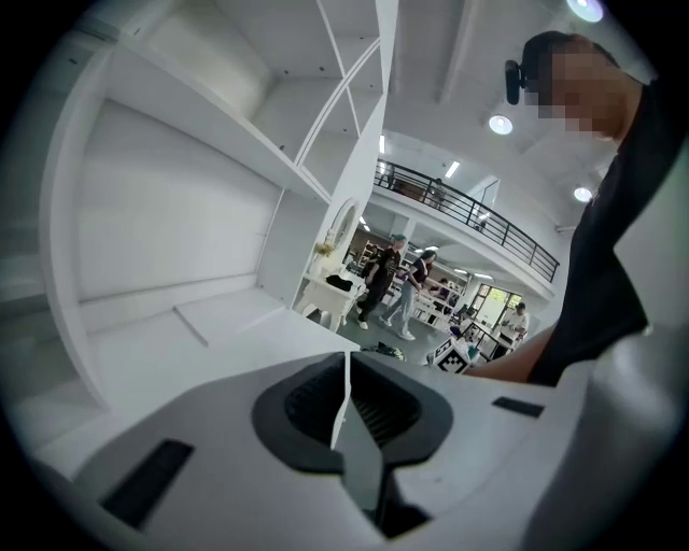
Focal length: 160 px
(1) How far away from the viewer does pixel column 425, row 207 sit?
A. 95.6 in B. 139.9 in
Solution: B
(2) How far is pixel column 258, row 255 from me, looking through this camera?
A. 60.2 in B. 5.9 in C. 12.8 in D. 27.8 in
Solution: D
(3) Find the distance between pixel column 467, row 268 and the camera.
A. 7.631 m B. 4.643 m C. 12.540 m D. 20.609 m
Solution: B
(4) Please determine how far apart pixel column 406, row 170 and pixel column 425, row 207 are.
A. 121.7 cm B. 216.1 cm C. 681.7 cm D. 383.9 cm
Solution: A
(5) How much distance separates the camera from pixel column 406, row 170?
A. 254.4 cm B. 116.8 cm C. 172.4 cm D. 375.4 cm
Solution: D
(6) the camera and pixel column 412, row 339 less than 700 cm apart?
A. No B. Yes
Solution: B
